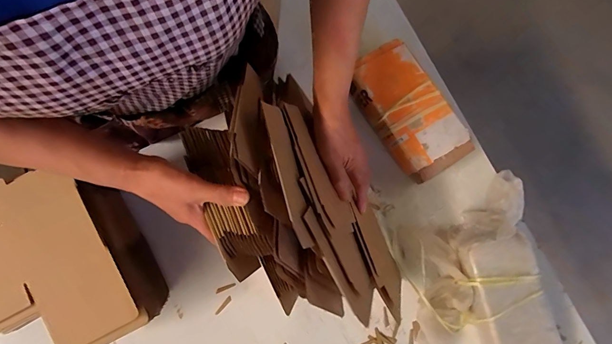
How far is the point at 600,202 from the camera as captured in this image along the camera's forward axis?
1.192m

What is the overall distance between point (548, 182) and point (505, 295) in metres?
1.063

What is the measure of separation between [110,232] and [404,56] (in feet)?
1.794

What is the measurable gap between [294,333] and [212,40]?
1.607 feet

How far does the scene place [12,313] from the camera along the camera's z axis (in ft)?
1.559

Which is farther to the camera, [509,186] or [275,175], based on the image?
[509,186]

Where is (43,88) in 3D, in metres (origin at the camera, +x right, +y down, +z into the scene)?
(-0.177, -0.057, 0.240)

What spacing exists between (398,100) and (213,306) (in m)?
0.473

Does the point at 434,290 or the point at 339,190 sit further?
the point at 434,290

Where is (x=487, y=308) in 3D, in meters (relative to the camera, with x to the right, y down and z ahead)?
(0.285, 0.214, 0.533)

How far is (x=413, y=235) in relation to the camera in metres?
0.599

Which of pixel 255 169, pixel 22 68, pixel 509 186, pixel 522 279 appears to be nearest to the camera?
pixel 22 68

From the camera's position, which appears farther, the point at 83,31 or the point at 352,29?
the point at 352,29

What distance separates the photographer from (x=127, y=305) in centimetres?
46.7

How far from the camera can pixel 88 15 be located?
0.216 meters

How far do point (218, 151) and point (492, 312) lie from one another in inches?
18.82

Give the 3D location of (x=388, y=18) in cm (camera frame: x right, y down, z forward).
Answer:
(16.4, -30.5, 67.3)

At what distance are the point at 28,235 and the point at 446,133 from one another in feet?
2.100

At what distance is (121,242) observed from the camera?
1.678 feet

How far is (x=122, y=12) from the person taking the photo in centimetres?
22.4

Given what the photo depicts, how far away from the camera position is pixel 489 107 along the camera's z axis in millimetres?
1577

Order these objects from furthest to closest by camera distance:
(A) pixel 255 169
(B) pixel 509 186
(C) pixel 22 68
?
(B) pixel 509 186 → (A) pixel 255 169 → (C) pixel 22 68

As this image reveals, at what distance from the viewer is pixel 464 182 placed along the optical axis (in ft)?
2.073
